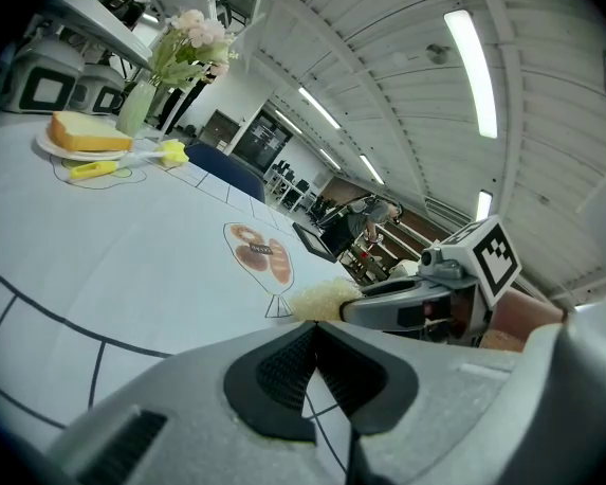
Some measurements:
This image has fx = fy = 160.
Quick one: point (202, 304) or point (227, 105), which is farther out from the camera? Format: JSON
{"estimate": "point (227, 105)"}

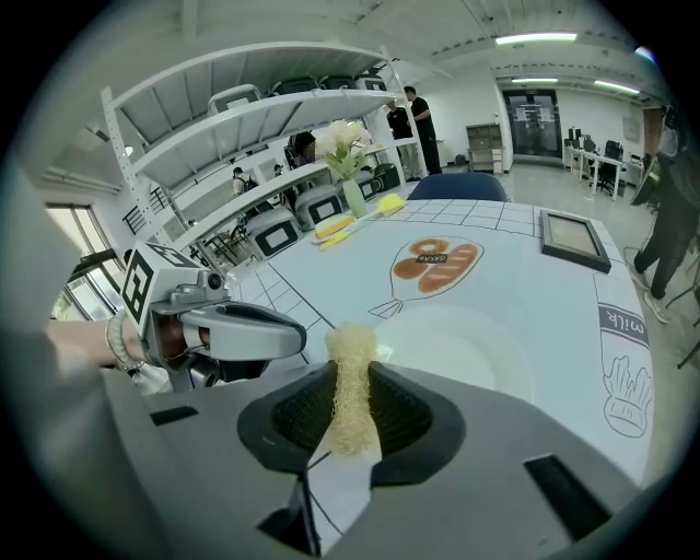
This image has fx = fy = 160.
Quick one: point (353, 338) or point (288, 275), which is farther out from the camera? Format: JSON
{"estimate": "point (288, 275)"}

